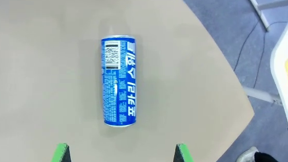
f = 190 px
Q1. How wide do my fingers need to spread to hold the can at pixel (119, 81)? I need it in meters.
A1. 0.049 m

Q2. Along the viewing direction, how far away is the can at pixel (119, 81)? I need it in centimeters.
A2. Looks like 25.6 cm.

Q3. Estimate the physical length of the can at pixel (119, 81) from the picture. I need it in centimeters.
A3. I'd guess 12.9 cm.

